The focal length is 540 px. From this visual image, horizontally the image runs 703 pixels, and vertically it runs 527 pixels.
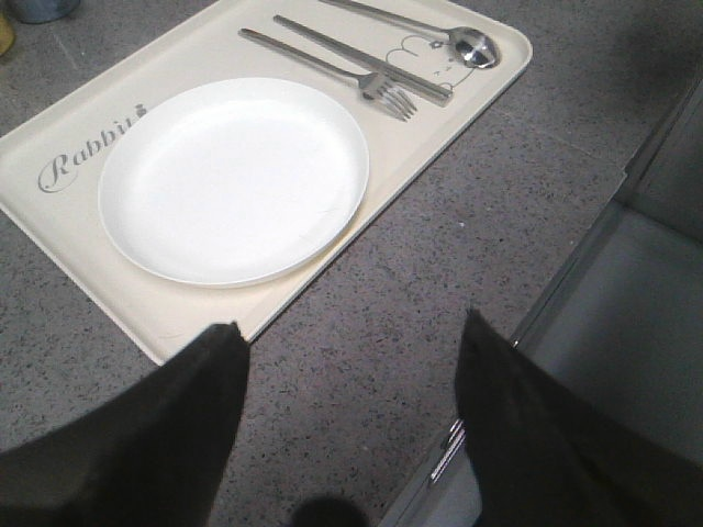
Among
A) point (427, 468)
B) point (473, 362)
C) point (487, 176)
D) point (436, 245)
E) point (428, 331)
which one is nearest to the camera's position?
point (473, 362)

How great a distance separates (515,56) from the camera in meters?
0.443

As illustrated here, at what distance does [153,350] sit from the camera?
12.35 inches

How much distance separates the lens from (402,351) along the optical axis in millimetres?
311

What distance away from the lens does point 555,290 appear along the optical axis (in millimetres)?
340

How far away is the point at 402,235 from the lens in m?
0.355

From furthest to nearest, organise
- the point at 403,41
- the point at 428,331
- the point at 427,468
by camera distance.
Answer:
1. the point at 403,41
2. the point at 428,331
3. the point at 427,468

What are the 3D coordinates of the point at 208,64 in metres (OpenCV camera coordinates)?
(-0.124, -0.150, 0.465)

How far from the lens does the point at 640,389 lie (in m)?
0.999

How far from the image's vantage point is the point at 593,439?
7.5cm

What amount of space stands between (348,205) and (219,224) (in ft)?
0.291

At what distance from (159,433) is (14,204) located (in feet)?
1.239

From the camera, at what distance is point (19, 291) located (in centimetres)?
35.1

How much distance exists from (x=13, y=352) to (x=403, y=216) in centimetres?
25.5

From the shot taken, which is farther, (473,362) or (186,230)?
(186,230)

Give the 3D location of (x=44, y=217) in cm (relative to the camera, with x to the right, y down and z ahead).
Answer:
(-21.5, -1.5, 38.0)

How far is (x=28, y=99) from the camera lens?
0.458m

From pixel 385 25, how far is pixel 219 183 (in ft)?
0.703

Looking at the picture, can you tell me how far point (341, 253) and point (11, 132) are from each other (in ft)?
0.904

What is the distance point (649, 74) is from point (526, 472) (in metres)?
0.427

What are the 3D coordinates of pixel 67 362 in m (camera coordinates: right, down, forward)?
(-0.168, 0.073, 0.321)

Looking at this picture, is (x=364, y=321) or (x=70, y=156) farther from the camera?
(x=70, y=156)

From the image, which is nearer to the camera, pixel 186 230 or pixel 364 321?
pixel 364 321
